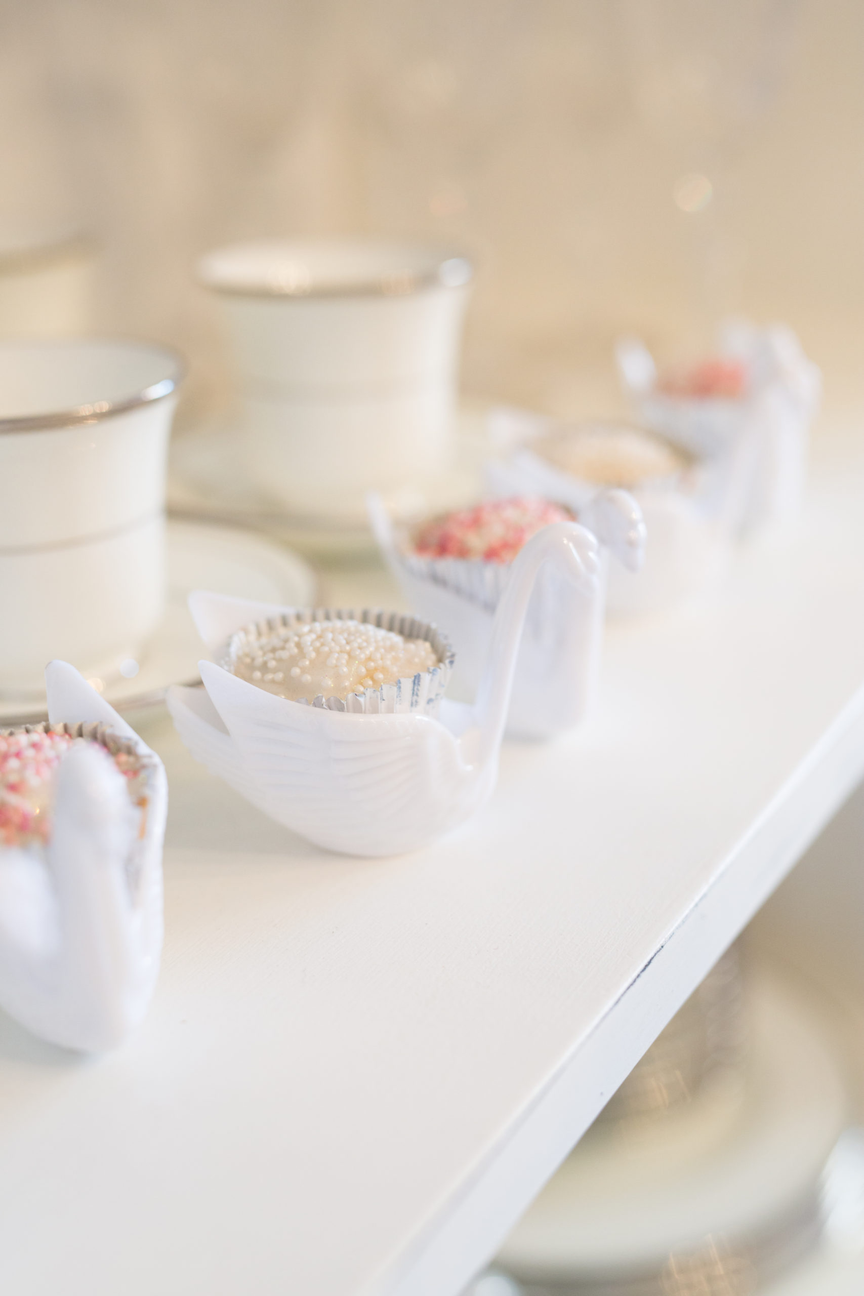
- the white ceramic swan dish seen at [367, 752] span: 0.086m
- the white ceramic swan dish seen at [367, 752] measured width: 0.055m
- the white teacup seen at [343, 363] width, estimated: 0.079m
